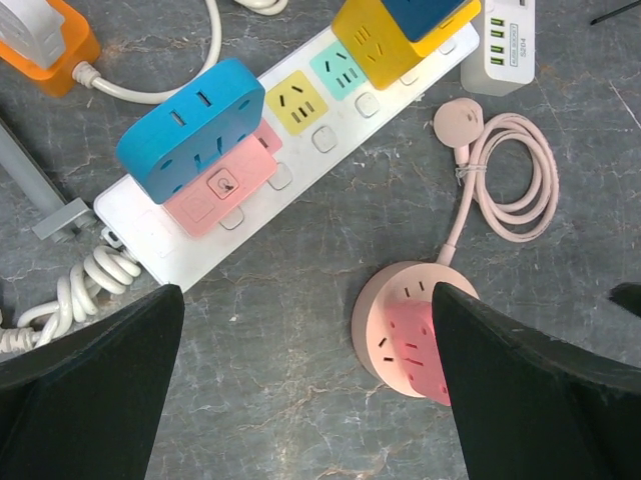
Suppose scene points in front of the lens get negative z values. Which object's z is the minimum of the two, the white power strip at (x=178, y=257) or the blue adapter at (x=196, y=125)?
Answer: The white power strip.
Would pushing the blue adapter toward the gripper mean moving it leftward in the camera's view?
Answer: No.
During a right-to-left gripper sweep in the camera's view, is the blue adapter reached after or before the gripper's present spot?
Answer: After.
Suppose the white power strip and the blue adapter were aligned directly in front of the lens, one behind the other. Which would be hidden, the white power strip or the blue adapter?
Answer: The white power strip.
